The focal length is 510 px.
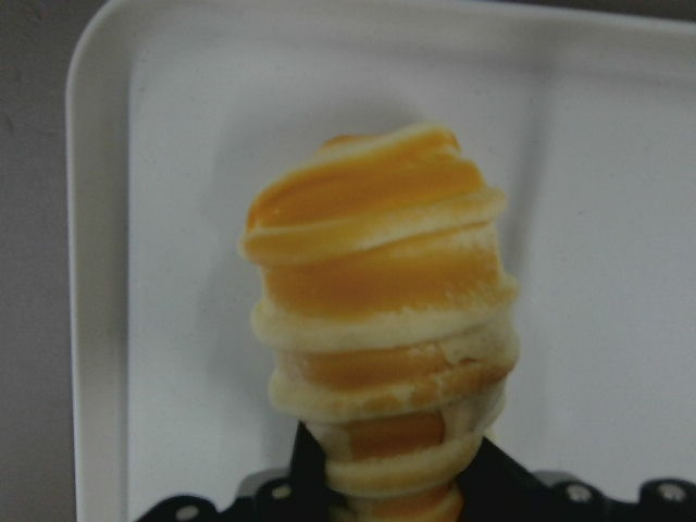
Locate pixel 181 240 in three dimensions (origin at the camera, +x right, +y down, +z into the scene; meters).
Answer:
(-0.052, -0.006, 0.154)

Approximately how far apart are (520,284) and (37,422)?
0.170 meters

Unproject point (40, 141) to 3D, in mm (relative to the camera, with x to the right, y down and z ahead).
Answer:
(-94, -36, 153)

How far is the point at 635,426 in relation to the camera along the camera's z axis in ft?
0.506

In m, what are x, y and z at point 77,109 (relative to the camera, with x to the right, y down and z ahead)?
(-0.079, -0.044, 0.147)

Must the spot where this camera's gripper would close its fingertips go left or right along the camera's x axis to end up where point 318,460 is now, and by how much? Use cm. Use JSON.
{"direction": "left", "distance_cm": 2.0}

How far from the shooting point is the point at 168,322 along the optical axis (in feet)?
0.528

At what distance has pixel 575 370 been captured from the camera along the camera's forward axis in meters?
0.152

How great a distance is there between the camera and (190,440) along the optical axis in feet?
0.560

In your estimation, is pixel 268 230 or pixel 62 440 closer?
pixel 268 230

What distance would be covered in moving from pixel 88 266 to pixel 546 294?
0.459ft

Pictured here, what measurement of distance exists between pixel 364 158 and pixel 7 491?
0.186 metres

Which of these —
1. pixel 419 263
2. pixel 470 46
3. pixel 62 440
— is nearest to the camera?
pixel 419 263

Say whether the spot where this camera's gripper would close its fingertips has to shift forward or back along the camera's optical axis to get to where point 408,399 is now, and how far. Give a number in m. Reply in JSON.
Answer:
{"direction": "back", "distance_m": 0.051}

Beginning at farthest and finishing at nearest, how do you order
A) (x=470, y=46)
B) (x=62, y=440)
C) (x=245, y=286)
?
(x=62, y=440)
(x=245, y=286)
(x=470, y=46)

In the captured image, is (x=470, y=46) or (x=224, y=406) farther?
(x=224, y=406)

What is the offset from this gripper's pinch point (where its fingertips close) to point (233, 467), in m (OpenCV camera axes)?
(-0.051, 0.012, 0.012)

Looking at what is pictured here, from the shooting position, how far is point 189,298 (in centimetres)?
15.8

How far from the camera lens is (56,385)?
0.173m

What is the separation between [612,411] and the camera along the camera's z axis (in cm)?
15.4

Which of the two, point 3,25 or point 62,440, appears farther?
point 62,440

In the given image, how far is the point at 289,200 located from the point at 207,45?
59 mm

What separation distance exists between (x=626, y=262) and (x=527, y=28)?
0.070 m

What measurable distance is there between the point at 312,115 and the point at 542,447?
0.123 meters

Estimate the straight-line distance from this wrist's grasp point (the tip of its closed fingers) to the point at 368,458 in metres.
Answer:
0.049

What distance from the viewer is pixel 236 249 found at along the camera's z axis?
6.03 inches

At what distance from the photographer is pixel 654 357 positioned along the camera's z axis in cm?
14.9
